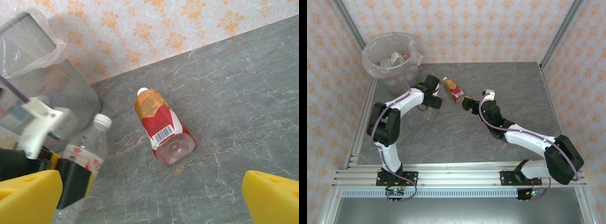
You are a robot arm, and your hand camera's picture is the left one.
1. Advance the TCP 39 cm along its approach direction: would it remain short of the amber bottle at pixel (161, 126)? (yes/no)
No
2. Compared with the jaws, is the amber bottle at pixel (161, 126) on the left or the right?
Confirmed: right.
